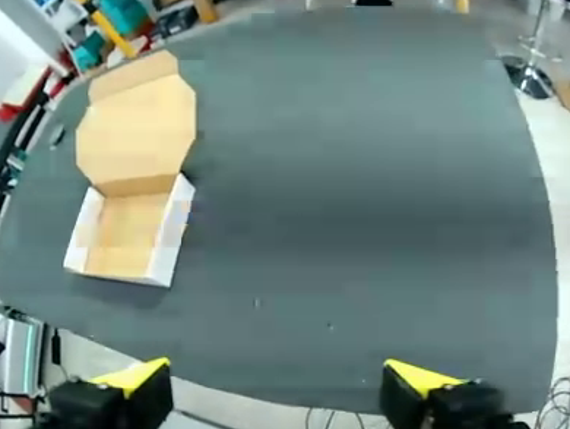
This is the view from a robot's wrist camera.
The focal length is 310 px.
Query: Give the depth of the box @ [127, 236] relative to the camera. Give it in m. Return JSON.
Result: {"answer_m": 0.418}
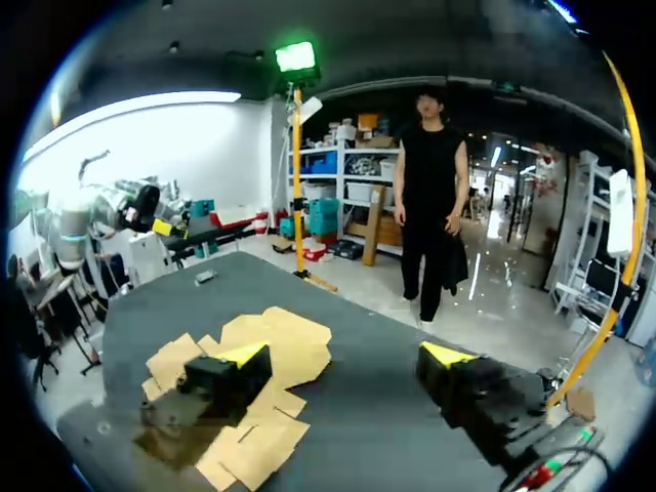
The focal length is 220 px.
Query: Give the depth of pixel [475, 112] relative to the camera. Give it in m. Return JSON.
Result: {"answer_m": 2.280}
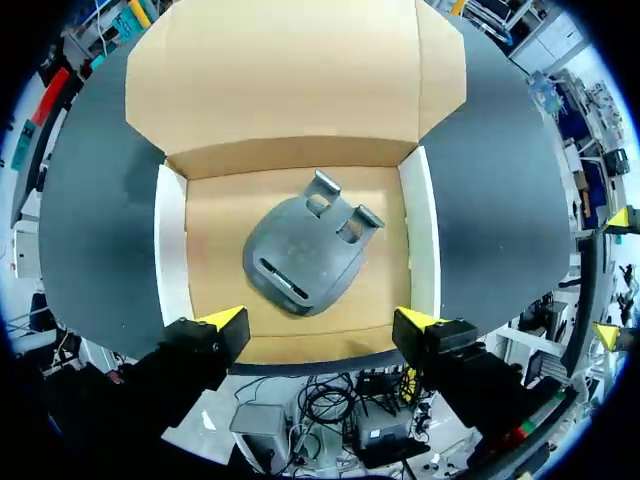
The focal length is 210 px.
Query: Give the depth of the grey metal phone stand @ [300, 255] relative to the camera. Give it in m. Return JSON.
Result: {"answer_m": 0.138}
